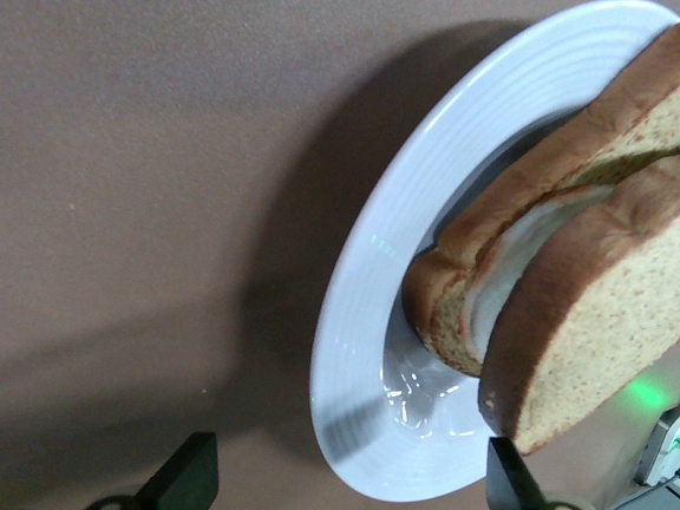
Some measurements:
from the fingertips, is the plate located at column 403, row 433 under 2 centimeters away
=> Nope.
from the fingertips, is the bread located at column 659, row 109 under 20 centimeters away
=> Yep.
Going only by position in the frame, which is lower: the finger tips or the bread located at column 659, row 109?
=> The finger tips.
